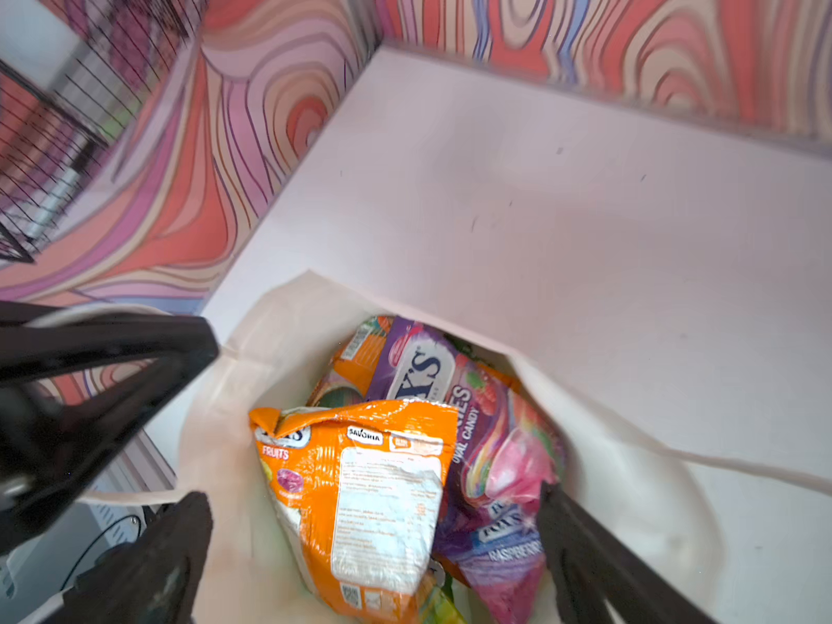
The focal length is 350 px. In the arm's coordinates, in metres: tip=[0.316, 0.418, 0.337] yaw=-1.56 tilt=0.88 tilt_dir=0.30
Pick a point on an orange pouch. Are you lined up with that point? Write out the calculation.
Orange pouch: pixel (375, 460)
Going straight down, the gripper lands at: (428, 480)
Error right in the picture ≈ -0.027 m
Error up in the picture ≈ 0.009 m
Picture right, in the arm's axes = (cos(yaw), sin(yaw)) = (cos(-1.56), sin(-1.56)) = (0.011, -1.000)
Picture up, in the arm's axes = (-sin(yaw), cos(yaw)) = (1.000, 0.011)
Move = error right · picture right + error up · picture up = -0.027 · (0.011, -1.000) + 0.009 · (1.000, 0.011) = (0.009, 0.027) m
Target = tip + move = (0.316, 0.418) + (0.009, 0.027) = (0.325, 0.445) m
Distance to move = √(0.009² + 0.027²) = 0.028 m
Lined up (within 0.02 m)? 0.028 ≥ 0.02, so no
